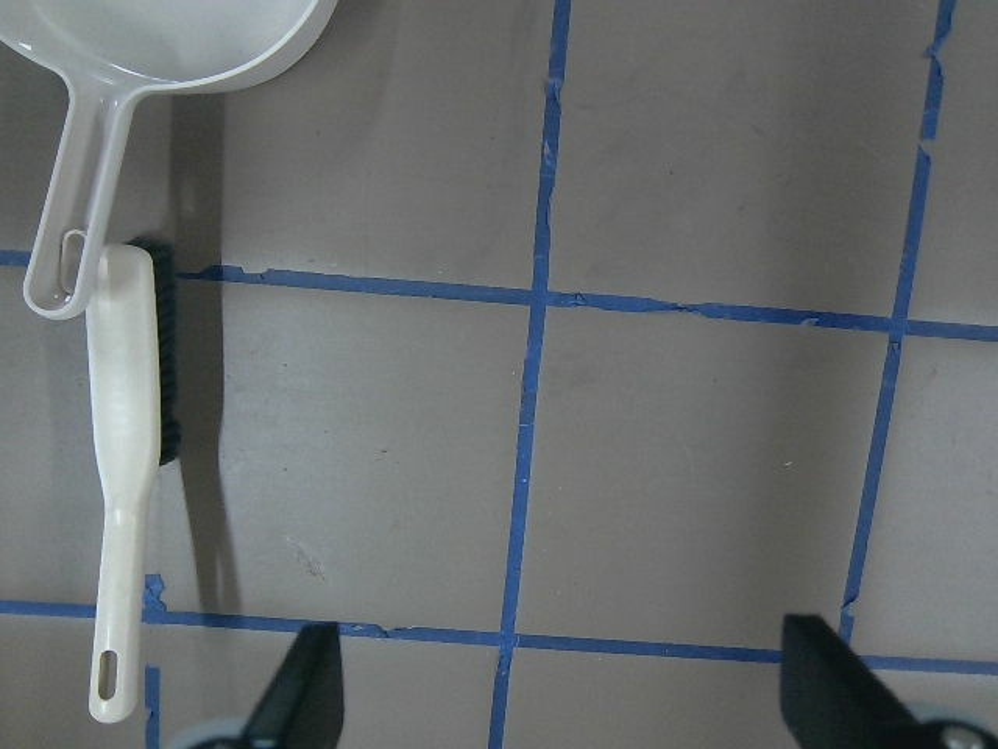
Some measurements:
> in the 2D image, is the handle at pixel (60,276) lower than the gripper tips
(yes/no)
No.
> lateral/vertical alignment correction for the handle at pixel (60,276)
Left by 0.245m, then up by 0.084m.
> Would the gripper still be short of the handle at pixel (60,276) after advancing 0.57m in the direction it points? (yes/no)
No.
